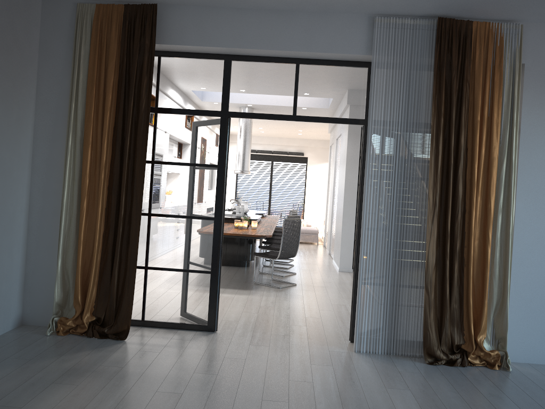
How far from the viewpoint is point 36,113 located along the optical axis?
444 centimetres

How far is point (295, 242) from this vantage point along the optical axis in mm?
7097

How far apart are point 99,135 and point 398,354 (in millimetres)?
3379

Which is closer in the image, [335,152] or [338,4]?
[338,4]

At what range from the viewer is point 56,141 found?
4.43 metres

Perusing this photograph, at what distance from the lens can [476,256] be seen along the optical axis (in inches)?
165

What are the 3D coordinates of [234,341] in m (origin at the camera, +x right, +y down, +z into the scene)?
(-0.35, 1.38, 4.36)

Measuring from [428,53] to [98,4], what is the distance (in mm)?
3072

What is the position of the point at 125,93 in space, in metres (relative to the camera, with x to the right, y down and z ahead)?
(-1.35, -0.90, 4.35)

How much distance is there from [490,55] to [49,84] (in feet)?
13.3

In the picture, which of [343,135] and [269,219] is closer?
[343,135]

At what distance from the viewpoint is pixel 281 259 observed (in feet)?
22.9

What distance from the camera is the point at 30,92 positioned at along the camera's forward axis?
14.3 ft

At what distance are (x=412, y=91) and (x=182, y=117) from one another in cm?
218

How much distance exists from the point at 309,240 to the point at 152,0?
9337 millimetres

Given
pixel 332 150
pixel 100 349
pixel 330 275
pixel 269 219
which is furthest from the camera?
pixel 332 150

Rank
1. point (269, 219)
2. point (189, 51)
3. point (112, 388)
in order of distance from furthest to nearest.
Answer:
point (269, 219) > point (189, 51) > point (112, 388)

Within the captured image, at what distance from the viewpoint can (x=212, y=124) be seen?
4.60 m

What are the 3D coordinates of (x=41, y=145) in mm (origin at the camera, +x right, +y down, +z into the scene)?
(-2177, -437, 4441)

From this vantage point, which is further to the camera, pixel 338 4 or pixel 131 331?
pixel 131 331

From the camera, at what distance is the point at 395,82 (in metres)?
4.27

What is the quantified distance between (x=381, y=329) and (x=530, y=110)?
239 centimetres

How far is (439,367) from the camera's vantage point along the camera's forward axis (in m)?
4.01
